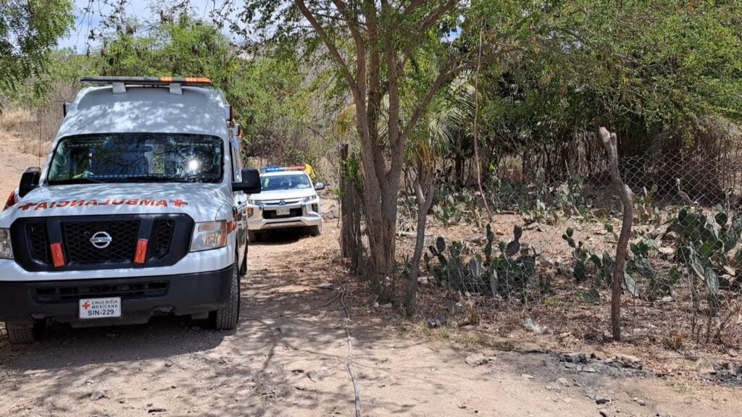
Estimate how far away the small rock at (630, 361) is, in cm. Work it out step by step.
Opposite edges: (616, 359), (642, 363)
Physical size ≈ 21.3 cm
Size in the image = sqrt((642 - 616)^2 + (363 - 359)^2) = 26 px
Focal length ≈ 680 px
Distance from the camera = focal length * physical size / size in the image = 680 * 21.3 / 26 = 557.1 cm
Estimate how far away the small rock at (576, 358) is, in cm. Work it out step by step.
Opposite edges: (562, 357), (588, 357)
Physical size ≈ 21.5 cm
Size in the image = 588 - 562 = 26 px
Distance from the camera = focal length * physical size / size in the image = 680 * 21.5 / 26 = 562.3 cm
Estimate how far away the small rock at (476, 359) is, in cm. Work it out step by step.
Opposite edges: (464, 361), (488, 358)
Physical size ≈ 20.0 cm
Size in the image = sqrt((488 - 464)^2 + (361 - 358)^2) = 24 px
Distance from the camera = focal length * physical size / size in the image = 680 * 20.0 / 24 = 566.7 cm
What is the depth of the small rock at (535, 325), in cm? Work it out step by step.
Opposite edges: (522, 320), (543, 333)
Physical size ≈ 24.5 cm
Size in the image = sqrt((543 - 522)^2 + (333 - 320)^2) = 25 px
Distance from the camera = focal length * physical size / size in the image = 680 * 24.5 / 25 = 666.4 cm
